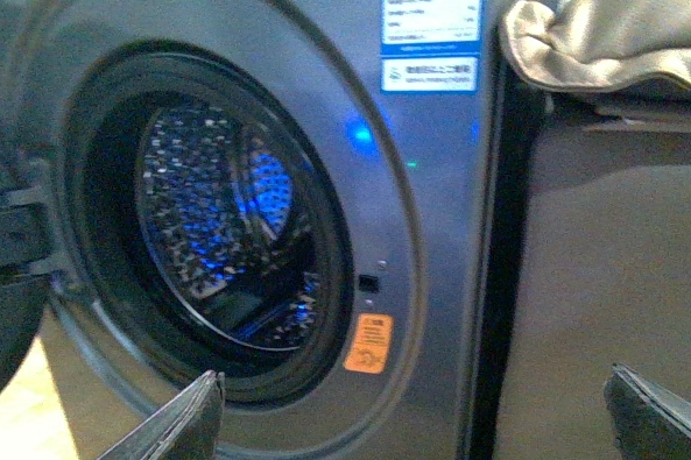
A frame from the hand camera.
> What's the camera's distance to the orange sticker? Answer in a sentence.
The camera is 0.406 m from the orange sticker.
